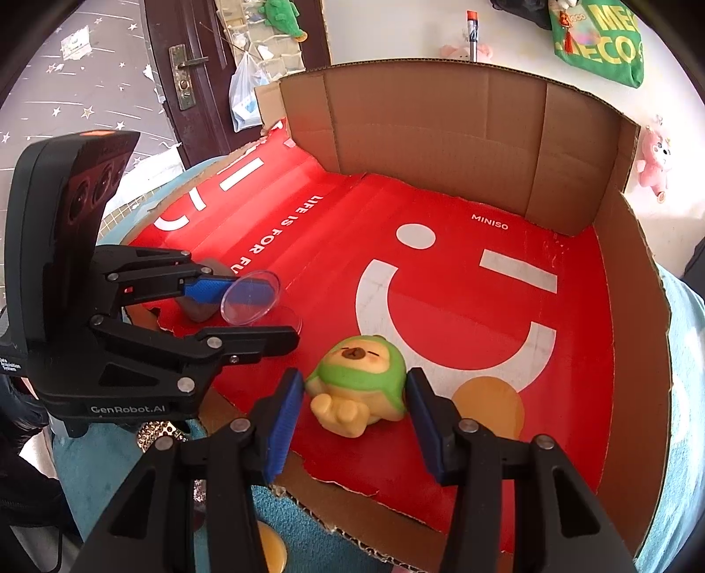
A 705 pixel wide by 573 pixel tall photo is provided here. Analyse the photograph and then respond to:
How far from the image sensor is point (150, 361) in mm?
89

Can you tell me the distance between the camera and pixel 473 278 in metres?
0.18

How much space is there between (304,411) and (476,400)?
8.4 cm

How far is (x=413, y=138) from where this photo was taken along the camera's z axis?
217 mm

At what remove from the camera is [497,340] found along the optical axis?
143 millimetres

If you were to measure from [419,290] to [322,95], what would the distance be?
232mm

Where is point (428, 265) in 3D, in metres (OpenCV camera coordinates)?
(0.054, -0.029, 0.187)

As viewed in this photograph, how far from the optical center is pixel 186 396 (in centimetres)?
8.1

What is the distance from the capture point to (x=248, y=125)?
747mm

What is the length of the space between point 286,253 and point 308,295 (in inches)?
2.03

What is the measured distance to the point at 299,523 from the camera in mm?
97

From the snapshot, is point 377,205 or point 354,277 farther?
point 377,205

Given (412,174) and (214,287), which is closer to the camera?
(214,287)

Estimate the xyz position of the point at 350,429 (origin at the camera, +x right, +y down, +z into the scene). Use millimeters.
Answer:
(-1, 49, 99)

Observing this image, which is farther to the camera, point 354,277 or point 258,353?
point 354,277

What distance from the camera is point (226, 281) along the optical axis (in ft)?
0.50

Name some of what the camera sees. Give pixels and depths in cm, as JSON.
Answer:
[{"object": "green-hooded bear toy", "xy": [359, 390], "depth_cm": 10.0}]

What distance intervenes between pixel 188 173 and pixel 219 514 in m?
0.64
